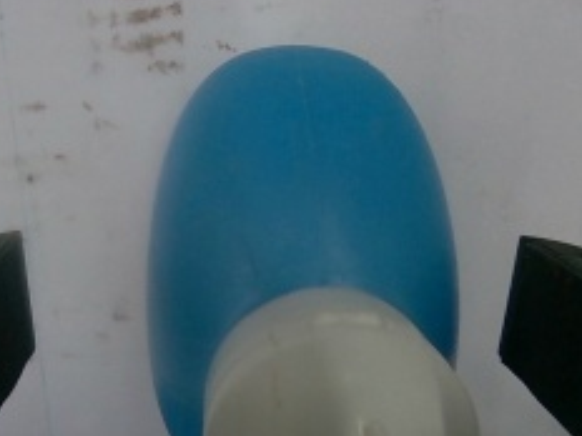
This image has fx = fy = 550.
### What's the camera depth reading for pixel (x=33, y=91) (cm)?
21.2 cm

### Which of the two, pixel (x=277, y=387) or pixel (x=457, y=146), is further from the camera?
pixel (x=457, y=146)

### Give me the range from the camera to pixel (x=467, y=357). In cm, please.
27.2 cm

### Find the real distance, not the image one, between pixel (x=33, y=91) and pixel (x=277, y=387). In cm, please.
19.5 cm

### Tell me how far into the scene pixel (x=467, y=284) sits, measured from the camera. In cm, please.
26.2 cm

### So how far away from us is pixel (x=232, y=409) in this picture (cm)?
6.5 cm

### Estimate depth: pixel (x=402, y=339). In cm, please.
6.6 cm

